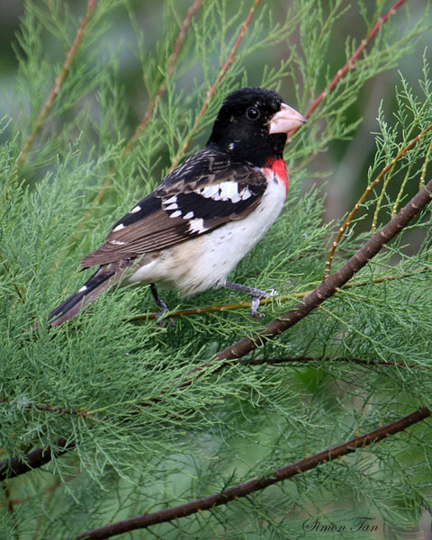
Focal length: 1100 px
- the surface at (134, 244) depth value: 61.8 cm.
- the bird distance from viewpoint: 65.7 cm.
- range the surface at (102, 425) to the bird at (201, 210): 20.0 cm.
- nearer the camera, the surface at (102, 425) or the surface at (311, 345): The surface at (102, 425).
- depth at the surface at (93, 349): 48.7 cm.
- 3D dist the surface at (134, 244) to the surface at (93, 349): 14.0 cm.
